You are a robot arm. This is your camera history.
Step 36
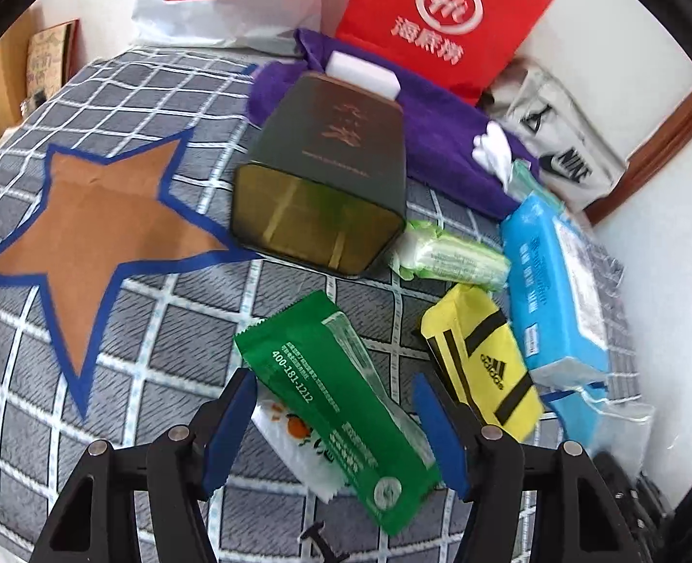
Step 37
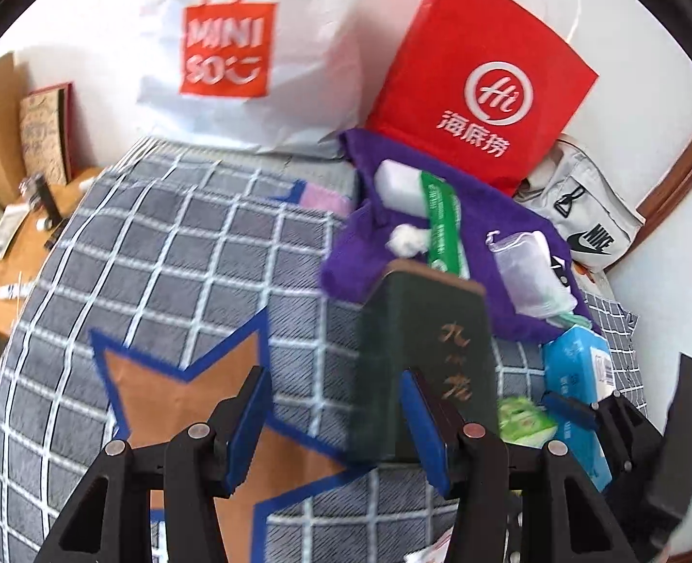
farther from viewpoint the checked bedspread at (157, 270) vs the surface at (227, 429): the checked bedspread at (157, 270)
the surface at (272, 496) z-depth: 0.137 m
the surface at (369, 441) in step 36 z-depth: 0.123 m
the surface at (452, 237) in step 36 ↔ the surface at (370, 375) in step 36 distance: 0.084 m
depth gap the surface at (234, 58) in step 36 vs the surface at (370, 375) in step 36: 0.125 m
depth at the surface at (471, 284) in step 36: 0.167 m
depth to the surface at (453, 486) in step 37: 0.060 m
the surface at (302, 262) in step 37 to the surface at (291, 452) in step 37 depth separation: 0.077 m
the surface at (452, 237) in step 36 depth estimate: 0.153 m
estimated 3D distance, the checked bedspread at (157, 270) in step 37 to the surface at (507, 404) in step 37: 0.287 m
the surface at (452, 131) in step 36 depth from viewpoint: 0.334 m
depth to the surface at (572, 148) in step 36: 0.354 m
